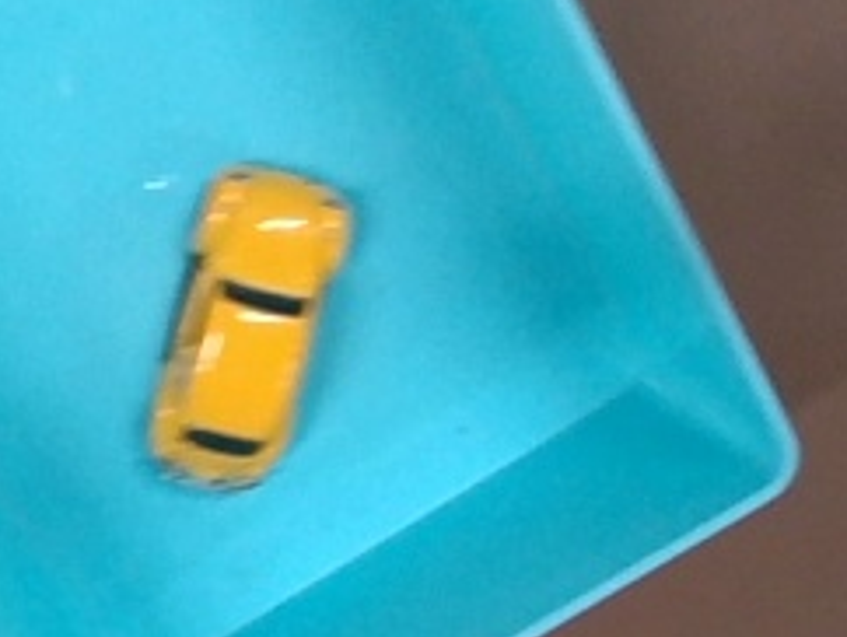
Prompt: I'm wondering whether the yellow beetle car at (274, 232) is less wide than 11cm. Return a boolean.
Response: true

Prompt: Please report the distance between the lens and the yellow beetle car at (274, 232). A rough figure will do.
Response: 44cm

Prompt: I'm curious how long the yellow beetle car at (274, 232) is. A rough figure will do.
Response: 11cm

